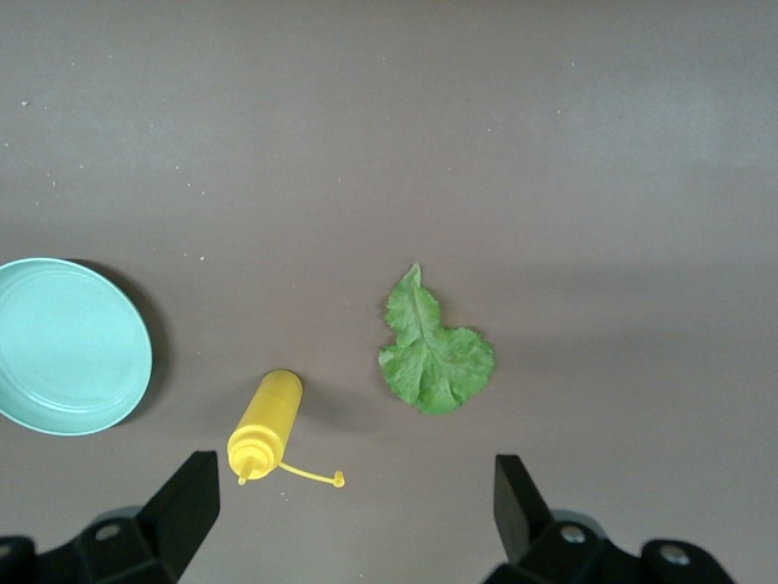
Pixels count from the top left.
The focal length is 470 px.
From the camera's perspective, is 'to the right of the yellow squeeze bottle at column 260, row 437' a wrong description of where the green lettuce leaf is?
Answer: no
Suppose wrapping paper unrolled sideways across the frame reached the yellow squeeze bottle at column 260, row 437 first and the green lettuce leaf second. Which edge, right or left, did it start at?
Answer: left
